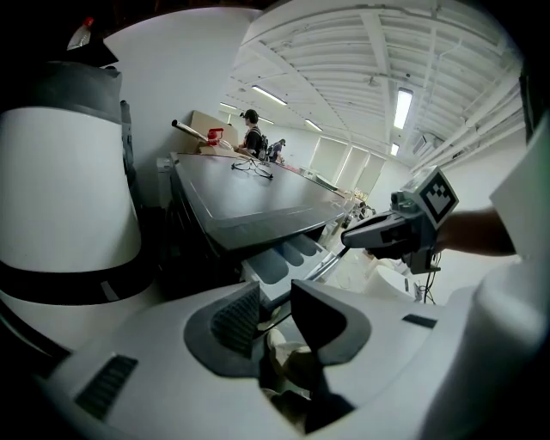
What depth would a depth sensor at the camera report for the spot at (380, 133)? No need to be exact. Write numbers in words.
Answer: Two hundred eighty-seven centimetres.
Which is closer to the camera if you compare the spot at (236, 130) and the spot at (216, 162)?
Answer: The spot at (216, 162).
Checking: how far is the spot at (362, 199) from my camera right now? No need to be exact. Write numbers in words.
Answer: Five hundred twenty-seven centimetres.
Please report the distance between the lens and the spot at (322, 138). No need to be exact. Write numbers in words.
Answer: Five hundred thirty-nine centimetres.
